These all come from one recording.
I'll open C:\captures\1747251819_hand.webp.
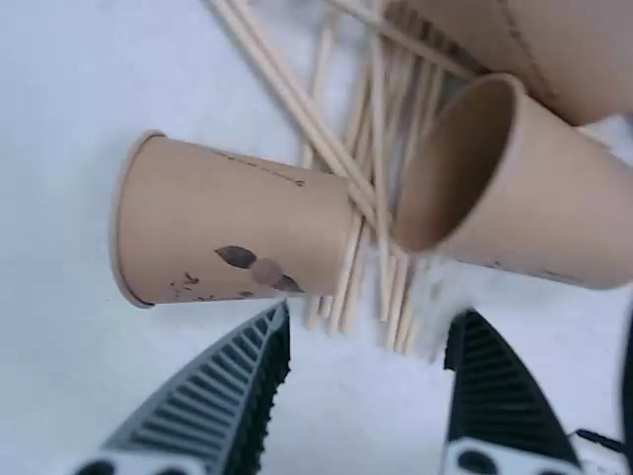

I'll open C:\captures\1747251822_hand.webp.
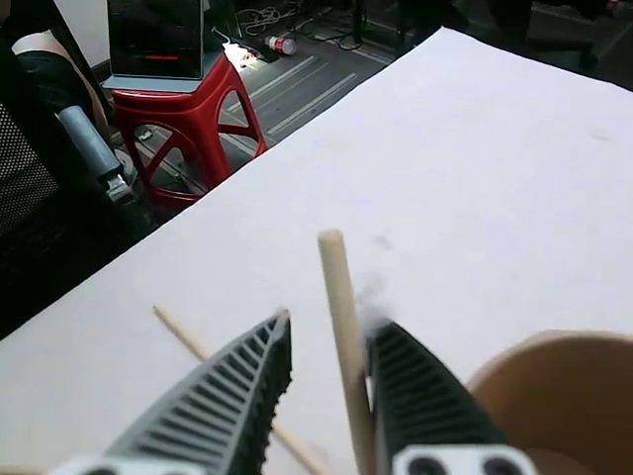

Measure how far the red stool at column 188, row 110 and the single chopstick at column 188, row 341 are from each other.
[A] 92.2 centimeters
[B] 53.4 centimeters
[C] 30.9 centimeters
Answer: [A]
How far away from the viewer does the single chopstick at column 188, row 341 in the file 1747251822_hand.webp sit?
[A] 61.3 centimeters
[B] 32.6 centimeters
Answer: [B]
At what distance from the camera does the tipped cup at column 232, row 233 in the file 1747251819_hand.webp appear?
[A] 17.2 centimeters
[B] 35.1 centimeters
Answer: [A]
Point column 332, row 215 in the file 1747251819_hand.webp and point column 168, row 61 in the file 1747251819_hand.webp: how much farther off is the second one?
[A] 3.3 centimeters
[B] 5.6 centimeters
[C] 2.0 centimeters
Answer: [A]
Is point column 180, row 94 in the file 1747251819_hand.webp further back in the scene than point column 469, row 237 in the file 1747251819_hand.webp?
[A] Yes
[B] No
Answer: [A]
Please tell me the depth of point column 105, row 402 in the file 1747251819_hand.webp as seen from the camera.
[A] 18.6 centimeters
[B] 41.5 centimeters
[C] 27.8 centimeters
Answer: [C]
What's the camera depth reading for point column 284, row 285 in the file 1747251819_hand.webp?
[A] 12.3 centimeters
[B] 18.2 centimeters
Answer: [B]
